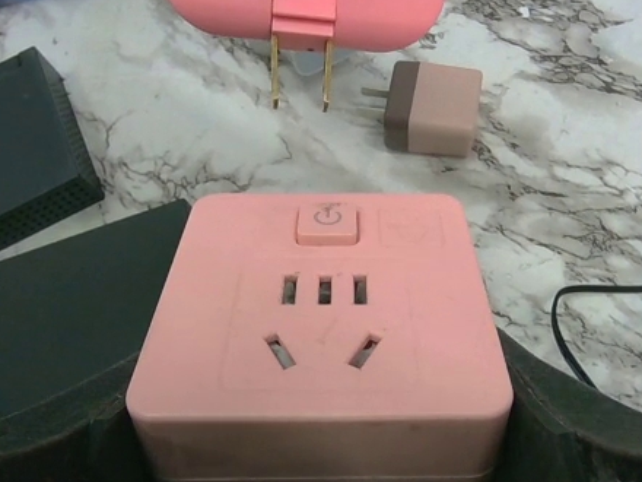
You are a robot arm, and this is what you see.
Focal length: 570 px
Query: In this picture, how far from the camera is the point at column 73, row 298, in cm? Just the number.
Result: 26.9
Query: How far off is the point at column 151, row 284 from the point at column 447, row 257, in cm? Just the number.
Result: 18.6
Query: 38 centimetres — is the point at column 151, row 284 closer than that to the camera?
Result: Yes.
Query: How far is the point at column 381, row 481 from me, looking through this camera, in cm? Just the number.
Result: 9.1
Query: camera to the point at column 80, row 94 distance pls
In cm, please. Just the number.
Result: 35.3
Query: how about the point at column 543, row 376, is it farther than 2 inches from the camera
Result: Yes.
